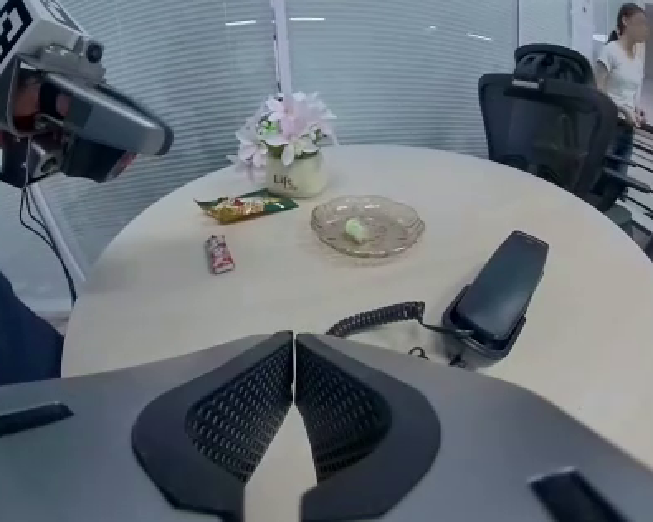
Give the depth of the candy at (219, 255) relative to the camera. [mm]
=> 309mm
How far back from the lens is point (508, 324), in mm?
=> 176mm
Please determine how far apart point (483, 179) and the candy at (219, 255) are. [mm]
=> 601mm
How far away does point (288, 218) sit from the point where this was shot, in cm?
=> 40.9cm
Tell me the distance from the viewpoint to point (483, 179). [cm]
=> 54.2cm
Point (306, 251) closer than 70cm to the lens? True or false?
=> True
